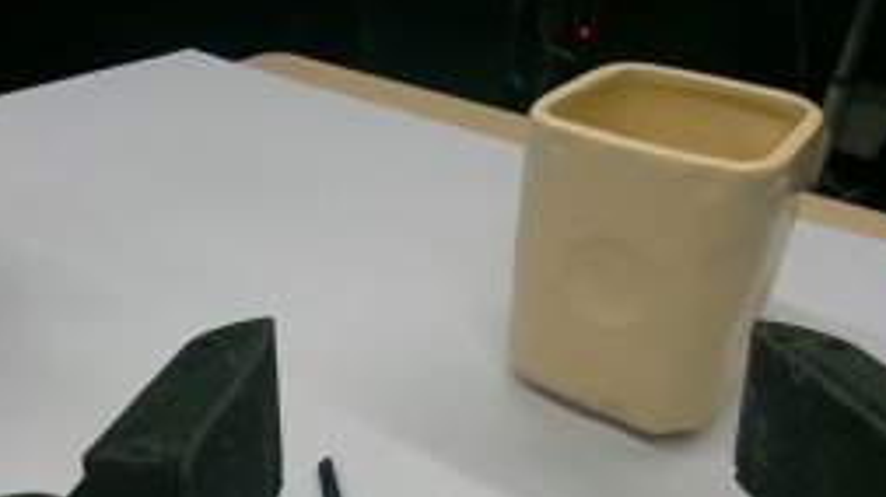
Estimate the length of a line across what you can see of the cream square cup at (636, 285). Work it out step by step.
Actual size ~ 13.1 cm
Opposite edges: (607, 413), (686, 72)
Size in the image = sqrt((686 - 607)**2 + (413 - 72)**2) = 350 px
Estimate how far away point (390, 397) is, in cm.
29.9
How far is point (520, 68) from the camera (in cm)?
181.6
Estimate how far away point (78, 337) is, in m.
0.324
